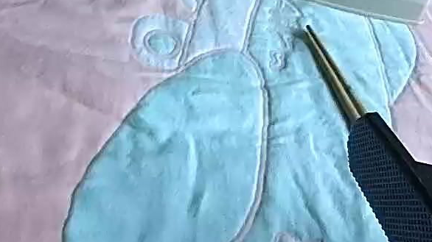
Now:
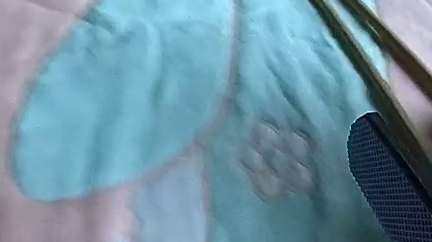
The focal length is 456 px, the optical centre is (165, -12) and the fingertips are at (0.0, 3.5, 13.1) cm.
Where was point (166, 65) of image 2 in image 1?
[203, 176]
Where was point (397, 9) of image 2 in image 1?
[411, 123]
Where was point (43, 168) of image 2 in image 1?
out of view
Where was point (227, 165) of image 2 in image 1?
out of view
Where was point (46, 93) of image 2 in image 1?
[92, 197]
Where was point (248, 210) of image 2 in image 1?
out of view
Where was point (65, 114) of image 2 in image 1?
[110, 219]
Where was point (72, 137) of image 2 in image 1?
[118, 241]
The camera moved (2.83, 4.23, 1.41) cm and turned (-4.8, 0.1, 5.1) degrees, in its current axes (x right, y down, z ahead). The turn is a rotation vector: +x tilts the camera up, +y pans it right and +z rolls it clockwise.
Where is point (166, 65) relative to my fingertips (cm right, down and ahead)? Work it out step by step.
Match in image 1: (203, 176)
Lens distortion: too large to triangulate
Depth by eye: about 22.9 cm
Right of the camera = (x - centre x) * depth / focal length = (166 - 165) * 22.9 / 456 = 0.1 cm
Down from the camera = (y - centre y) * depth / focal length = (65 - (-12)) * 22.9 / 456 = 3.9 cm
From the fingertips = (right, down, depth) - fingertips = (0.1, 3.9, 22.9) - (0.0, 3.5, 13.1) = (0.1, 0.4, 9.8) cm
Between the fingers? no
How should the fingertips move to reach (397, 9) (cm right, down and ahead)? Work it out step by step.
Match in image 1: (411, 123)
Lens distortion: too large to triangulate
Depth by eye: about 27.3 cm
Right of the camera: about 15.3 cm
Down from the camera: about 1.4 cm
From the fingertips = (right, down, depth) - fingertips = (15.3, 1.4, 27.3) - (0.0, 3.5, 13.1) = (15.3, -2.1, 14.2) cm
Between the fingers? no
